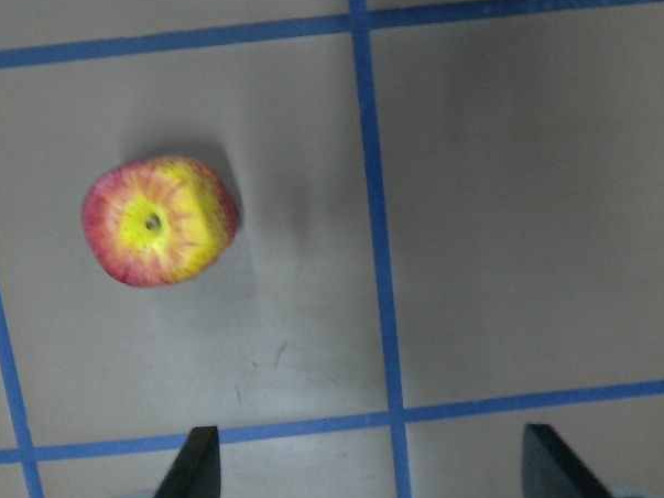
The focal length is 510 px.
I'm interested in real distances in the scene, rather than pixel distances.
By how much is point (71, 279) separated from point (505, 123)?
276 mm

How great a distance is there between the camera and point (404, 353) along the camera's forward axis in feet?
1.059

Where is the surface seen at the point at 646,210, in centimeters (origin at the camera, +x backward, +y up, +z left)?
(-31.0, 2.3, -19.3)

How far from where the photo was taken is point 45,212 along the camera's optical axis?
301 mm

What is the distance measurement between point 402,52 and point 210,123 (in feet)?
0.384

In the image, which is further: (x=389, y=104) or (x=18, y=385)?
(x=18, y=385)

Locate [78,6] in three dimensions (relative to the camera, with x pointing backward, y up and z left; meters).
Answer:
(-0.281, 0.134, 0.140)

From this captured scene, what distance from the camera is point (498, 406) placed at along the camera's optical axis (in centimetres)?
33.0

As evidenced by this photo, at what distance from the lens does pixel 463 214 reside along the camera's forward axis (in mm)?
308

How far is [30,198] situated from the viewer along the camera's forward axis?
0.983ft

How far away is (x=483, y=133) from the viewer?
0.299 metres

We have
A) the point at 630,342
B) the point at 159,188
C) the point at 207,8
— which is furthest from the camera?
the point at 630,342

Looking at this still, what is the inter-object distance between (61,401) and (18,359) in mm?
37

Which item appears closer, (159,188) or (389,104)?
(159,188)

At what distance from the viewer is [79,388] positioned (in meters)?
0.321

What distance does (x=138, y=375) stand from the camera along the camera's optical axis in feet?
1.053

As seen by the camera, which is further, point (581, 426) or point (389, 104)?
point (581, 426)

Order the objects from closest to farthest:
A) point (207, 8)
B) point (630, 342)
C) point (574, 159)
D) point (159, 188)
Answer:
point (159, 188)
point (207, 8)
point (574, 159)
point (630, 342)

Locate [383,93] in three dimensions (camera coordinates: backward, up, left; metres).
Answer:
(-0.293, 0.090, -0.030)

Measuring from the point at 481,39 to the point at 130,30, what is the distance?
19.8 cm

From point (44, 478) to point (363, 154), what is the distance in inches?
11.50

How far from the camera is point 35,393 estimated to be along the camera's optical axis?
32.1 centimetres

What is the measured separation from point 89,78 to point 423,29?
7.51 inches
